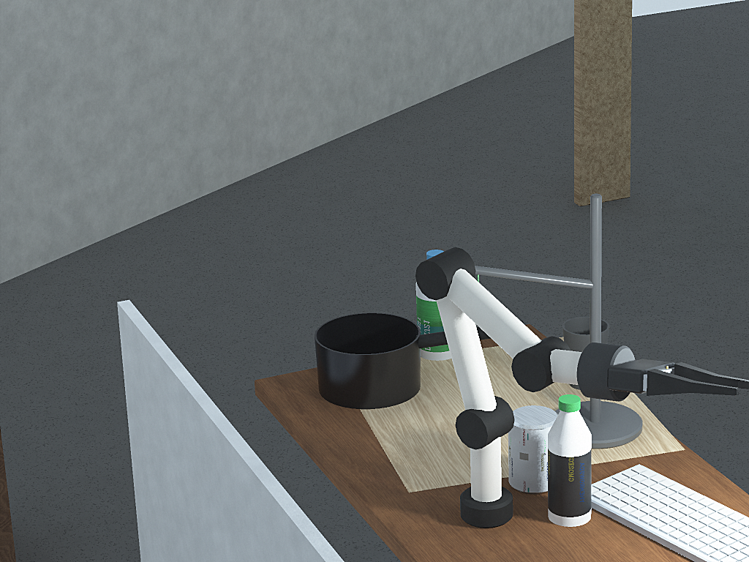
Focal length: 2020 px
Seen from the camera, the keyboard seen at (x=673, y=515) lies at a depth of 281 centimeters.
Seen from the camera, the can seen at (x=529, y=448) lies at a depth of 288 centimeters.
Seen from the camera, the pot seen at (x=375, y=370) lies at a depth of 317 centimeters.
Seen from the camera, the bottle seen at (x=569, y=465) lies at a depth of 279 centimeters.
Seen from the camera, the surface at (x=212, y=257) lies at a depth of 592 centimeters.
